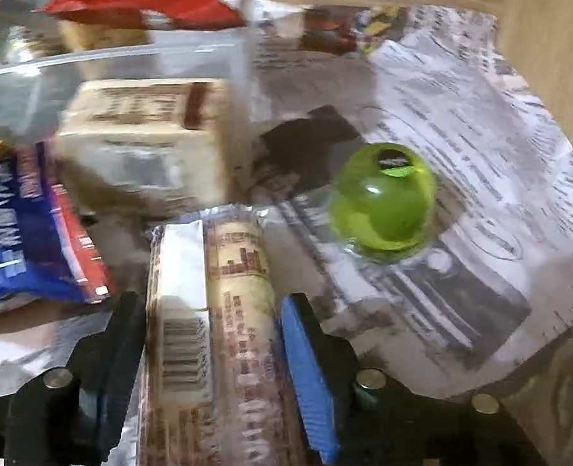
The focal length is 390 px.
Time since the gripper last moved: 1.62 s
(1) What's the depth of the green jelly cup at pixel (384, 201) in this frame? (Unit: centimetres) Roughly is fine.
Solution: approx. 15 cm
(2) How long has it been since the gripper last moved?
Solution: It has been 1.62 s since the gripper last moved.
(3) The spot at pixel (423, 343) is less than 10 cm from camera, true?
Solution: no
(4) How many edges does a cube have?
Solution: A cube has twelve edges.
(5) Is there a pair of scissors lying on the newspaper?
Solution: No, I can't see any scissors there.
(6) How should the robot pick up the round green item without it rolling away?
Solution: Close the fingers gently and evenly around both of its sides, then lift it slowly.
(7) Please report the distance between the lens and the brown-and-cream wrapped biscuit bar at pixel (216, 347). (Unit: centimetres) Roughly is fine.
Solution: approx. 11 cm
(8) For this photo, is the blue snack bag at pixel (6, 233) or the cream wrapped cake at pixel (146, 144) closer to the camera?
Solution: the blue snack bag
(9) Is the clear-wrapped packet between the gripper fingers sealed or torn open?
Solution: The part of its wrapper that's in view looks sealed.
